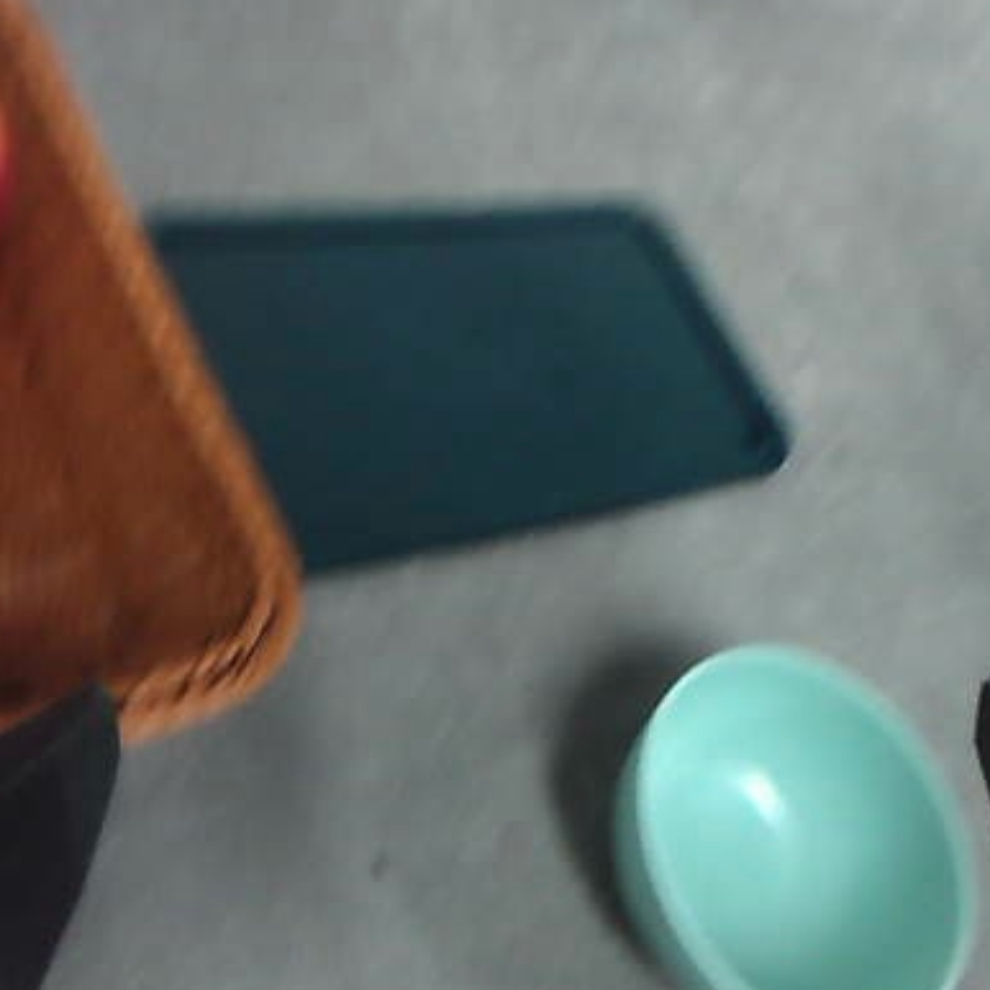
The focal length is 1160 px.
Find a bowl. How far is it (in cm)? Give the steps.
Pixel: (793, 855)
Edge pixels: (633, 752), (968, 946)
Apparent size = sqrt((968 - 633)**2 + (946 - 752)**2) = 387 px
Real size ~ 12.5 cm
Distance = focal length * real size / apparent size = 1160 * 12.5 / 387 = 37.5 cm
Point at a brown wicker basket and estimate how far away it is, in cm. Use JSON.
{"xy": [62, 442], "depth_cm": 37.9}
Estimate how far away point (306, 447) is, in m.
0.430
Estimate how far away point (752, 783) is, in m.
0.418
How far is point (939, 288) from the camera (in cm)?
67.7
